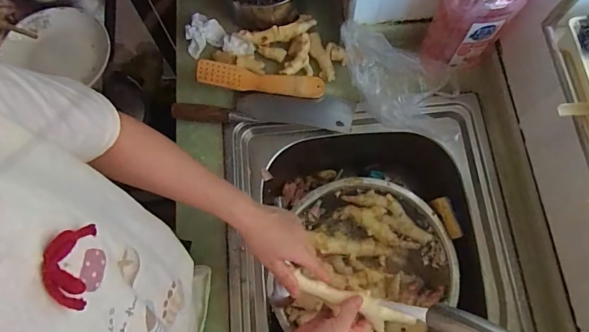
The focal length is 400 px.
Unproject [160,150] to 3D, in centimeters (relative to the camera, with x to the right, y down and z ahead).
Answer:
(-15.1, -1.8, 46.4)

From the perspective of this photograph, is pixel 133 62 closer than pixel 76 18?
No

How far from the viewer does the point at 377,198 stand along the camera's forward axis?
688 millimetres

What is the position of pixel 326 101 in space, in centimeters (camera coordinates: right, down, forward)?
(5.4, -10.8, 67.3)

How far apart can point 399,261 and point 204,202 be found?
35.8 cm

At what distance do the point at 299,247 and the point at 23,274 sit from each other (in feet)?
0.953

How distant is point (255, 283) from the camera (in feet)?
1.961

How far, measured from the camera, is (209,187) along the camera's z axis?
1.568 ft

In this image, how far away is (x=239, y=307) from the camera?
0.585 metres

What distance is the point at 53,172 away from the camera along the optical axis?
0.983ft

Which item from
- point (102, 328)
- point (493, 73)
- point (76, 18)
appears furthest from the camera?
point (76, 18)

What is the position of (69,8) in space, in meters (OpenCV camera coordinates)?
(-0.394, -0.277, 0.727)

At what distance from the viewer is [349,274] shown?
2.110 ft

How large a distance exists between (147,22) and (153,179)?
729mm

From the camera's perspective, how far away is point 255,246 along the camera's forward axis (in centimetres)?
48.5

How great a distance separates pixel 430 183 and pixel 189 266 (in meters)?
0.518

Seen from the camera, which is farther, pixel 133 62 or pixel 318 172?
pixel 133 62

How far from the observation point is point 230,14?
673 millimetres

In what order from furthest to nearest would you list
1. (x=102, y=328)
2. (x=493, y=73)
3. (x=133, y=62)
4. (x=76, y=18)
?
(x=133, y=62)
(x=76, y=18)
(x=493, y=73)
(x=102, y=328)

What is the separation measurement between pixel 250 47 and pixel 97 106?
0.354 meters

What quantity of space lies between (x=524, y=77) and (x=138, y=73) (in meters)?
1.036

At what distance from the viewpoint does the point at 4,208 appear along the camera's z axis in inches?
10.02

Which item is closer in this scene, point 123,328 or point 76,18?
point 123,328
